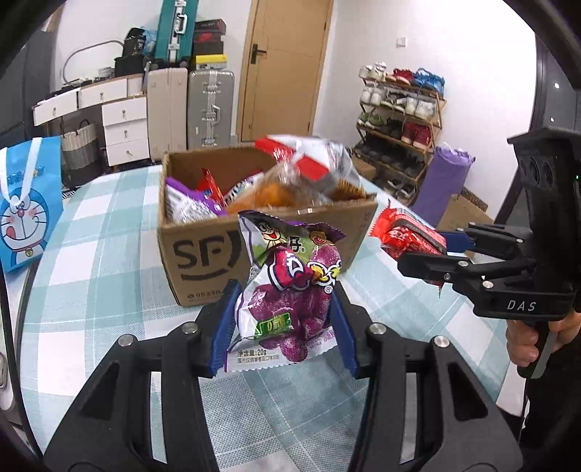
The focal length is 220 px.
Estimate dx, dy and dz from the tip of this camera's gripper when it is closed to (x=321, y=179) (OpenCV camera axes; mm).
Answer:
(35, -79, 68)

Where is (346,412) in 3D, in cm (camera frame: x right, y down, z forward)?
(6.4, 19.0, 16.5)

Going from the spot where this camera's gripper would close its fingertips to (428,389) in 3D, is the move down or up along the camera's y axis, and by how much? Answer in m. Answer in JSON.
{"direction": "down", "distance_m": 0.020}

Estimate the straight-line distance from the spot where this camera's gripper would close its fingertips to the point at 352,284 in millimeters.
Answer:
219

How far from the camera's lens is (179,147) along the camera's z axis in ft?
6.78

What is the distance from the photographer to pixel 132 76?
138.0cm

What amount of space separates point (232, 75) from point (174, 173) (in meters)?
2.18

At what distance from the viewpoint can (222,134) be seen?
7.312ft

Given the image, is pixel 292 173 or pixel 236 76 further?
pixel 236 76

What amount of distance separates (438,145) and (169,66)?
2.72 metres

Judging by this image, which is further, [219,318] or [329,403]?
[329,403]

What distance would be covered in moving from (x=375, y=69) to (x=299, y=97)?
1441 mm

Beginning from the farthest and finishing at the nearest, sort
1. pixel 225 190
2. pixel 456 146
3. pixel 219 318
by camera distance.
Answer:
pixel 456 146 → pixel 225 190 → pixel 219 318

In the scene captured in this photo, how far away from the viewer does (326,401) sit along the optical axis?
0.578ft

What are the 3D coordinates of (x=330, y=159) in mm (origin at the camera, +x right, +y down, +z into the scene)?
(46, -66, 208)

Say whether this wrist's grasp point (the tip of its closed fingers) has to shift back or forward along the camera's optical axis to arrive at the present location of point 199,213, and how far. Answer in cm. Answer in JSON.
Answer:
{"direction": "forward", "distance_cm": 6.6}

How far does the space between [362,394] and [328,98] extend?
3.47 m

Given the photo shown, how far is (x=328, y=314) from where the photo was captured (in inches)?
4.66

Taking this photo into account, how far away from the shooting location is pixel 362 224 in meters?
0.27

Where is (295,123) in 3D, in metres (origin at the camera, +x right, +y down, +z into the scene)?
(0.167, -1.570, 3.127)

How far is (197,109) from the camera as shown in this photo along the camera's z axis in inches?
76.45

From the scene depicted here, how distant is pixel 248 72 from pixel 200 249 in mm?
3055

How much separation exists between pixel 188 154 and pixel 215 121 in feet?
7.00

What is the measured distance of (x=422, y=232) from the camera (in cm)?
18.6

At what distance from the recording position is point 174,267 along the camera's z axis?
0.649ft

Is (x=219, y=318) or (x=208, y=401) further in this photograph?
(x=208, y=401)

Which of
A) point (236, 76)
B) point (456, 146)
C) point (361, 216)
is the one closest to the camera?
point (361, 216)
